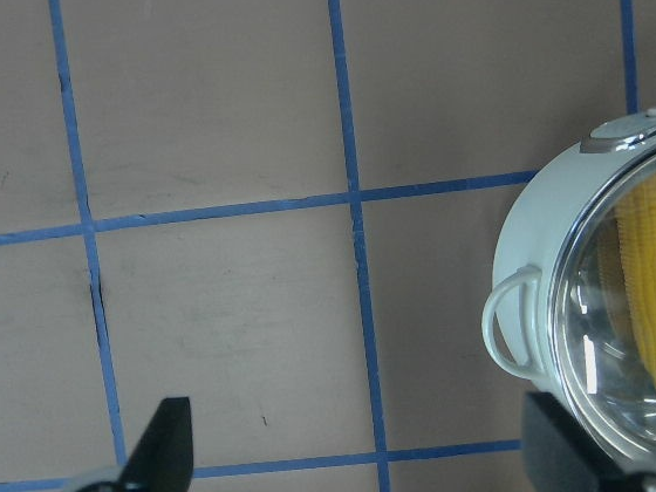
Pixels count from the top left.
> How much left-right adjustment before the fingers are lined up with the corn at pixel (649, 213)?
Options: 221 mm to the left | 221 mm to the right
221 mm to the right
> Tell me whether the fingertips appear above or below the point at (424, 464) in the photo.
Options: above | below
above
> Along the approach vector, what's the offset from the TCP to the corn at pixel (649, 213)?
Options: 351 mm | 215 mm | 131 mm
215 mm
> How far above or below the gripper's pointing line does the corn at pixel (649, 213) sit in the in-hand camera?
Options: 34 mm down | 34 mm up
34 mm up
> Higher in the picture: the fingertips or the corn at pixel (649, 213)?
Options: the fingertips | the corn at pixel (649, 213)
the corn at pixel (649, 213)
